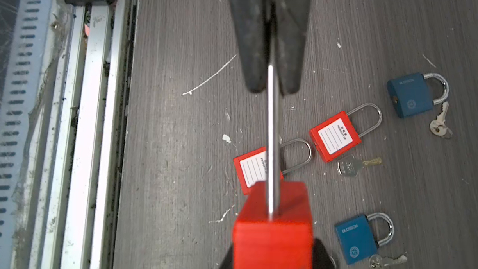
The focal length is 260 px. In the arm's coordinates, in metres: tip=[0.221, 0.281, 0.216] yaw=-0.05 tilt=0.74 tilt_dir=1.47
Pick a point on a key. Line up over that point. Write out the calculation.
Key: at (379, 263)
Spot straight below the gripper: (275, 250)
Error right in the image ≈ 0.120 m
Error up in the image ≈ -0.060 m
Image right, in the arm's axes = (cos(yaw), sin(yaw)) = (cos(-0.05), sin(-0.05)) = (0.999, -0.050)
Image up, in the arm's axes = (-sin(yaw), cos(yaw)) = (0.050, 0.999)
Move = error right · image right + error up · image up = 0.120 · (0.999, -0.050) + (-0.060) · (0.050, 0.999) = (0.117, -0.066) m
New position = tip + move = (0.221, 0.281) + (0.117, -0.066) = (0.338, 0.215) m
Length of the move = √(0.117² + (-0.066)²) = 0.134 m
Lined up to begin with (within 0.02 m)? 0.134 ≥ 0.02, so no
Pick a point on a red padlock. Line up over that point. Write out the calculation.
Red padlock: at (335, 136)
Spot straight below the gripper: (275, 250)
Error right in the image ≈ 0.075 m
Error up in the image ≈ 0.065 m
Image right, in the arm's axes = (cos(yaw), sin(yaw)) = (cos(-0.05), sin(-0.05)) = (0.999, -0.050)
Image up, in the arm's axes = (-sin(yaw), cos(yaw)) = (0.050, 0.999)
Move = error right · image right + error up · image up = 0.075 · (0.999, -0.050) + 0.065 · (0.050, 0.999) = (0.078, 0.061) m
New position = tip + move = (0.221, 0.281) + (0.078, 0.061) = (0.299, 0.342) m
Length of the move = √(0.078² + 0.061²) = 0.099 m
Lined up to begin with (within 0.02 m)? 0.099 ≥ 0.02, so no
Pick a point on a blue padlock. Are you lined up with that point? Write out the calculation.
Blue padlock: at (408, 89)
Spot straight below the gripper: (275, 250)
Error right in the image ≈ 0.166 m
Error up in the image ≈ 0.116 m
Image right, in the arm's axes = (cos(yaw), sin(yaw)) = (cos(-0.05), sin(-0.05)) = (0.999, -0.050)
Image up, in the arm's axes = (-sin(yaw), cos(yaw)) = (0.050, 0.999)
Move = error right · image right + error up · image up = 0.166 · (0.999, -0.050) + 0.116 · (0.050, 0.999) = (0.172, 0.108) m
New position = tip + move = (0.221, 0.281) + (0.172, 0.108) = (0.393, 0.389) m
Length of the move = √(0.172² + 0.108²) = 0.203 m
Lined up (within 0.02 m)? 0.203 ≥ 0.02, so no
